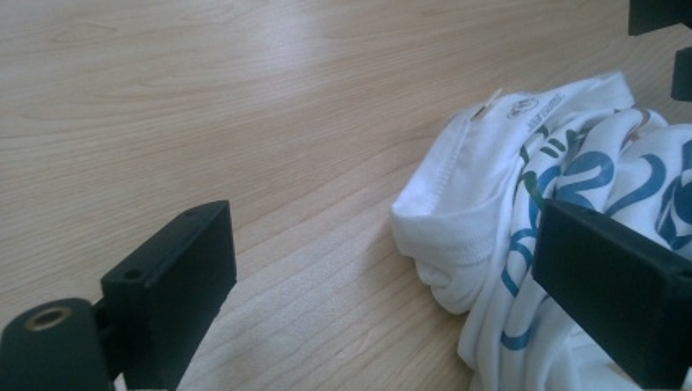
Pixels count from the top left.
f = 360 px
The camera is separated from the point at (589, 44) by 0.307 metres.
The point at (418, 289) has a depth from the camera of 0.155 metres.
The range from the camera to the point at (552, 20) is 0.316 metres.
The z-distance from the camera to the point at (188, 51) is 0.206 metres.
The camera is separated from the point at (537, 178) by 0.123 metres.
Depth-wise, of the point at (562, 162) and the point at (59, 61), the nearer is the point at (562, 162).
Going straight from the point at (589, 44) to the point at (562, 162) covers 0.255 metres.
